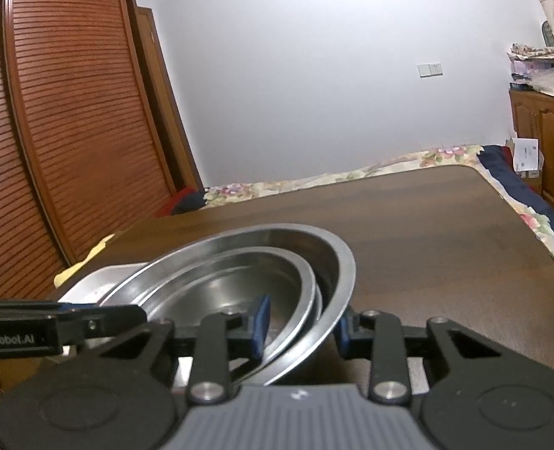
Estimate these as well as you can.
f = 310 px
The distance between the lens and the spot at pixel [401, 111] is 1.984 meters.
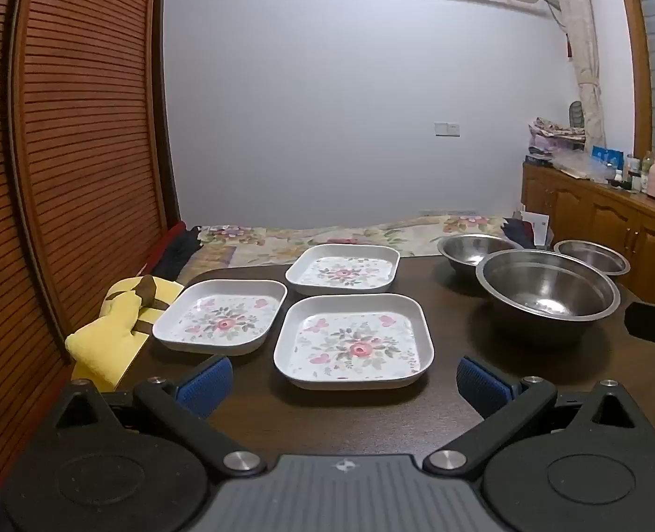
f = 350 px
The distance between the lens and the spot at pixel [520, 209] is 2.249 meters.
